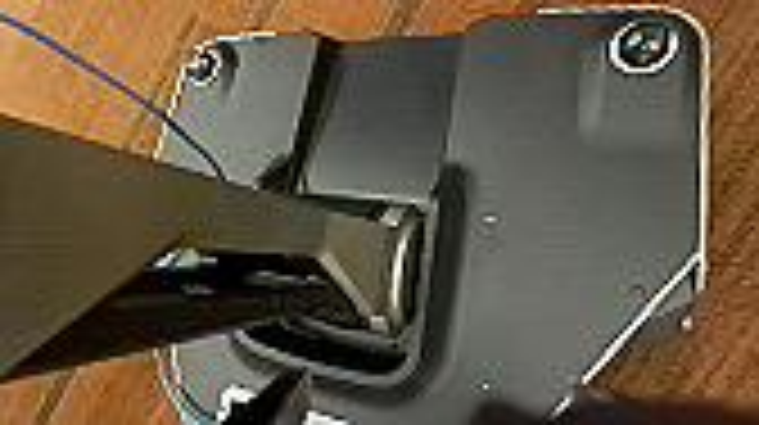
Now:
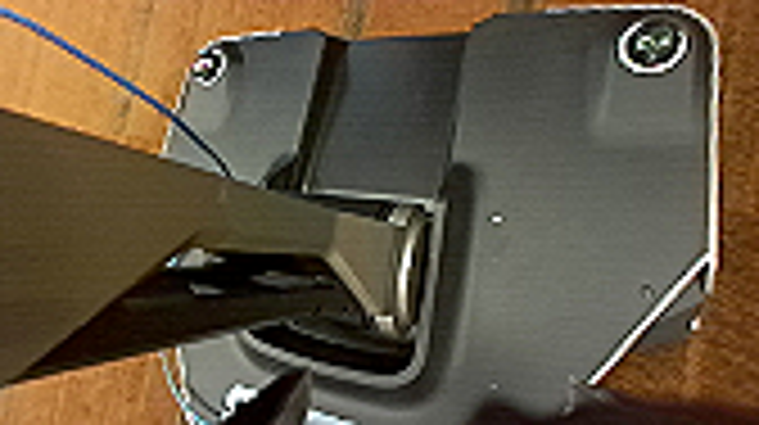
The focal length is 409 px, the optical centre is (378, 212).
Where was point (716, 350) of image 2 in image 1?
hidden
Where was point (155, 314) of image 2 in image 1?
on the gripper
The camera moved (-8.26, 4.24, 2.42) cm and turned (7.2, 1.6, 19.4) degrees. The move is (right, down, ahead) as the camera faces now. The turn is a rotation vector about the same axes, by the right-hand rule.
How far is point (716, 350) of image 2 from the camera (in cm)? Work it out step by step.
Match in image 1: hidden, so can't triangulate
Depth: about 54.6 cm
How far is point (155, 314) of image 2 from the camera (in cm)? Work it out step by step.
Match in image 1: it moves with the camera, so can't triangulate
Depth: about 16.6 cm
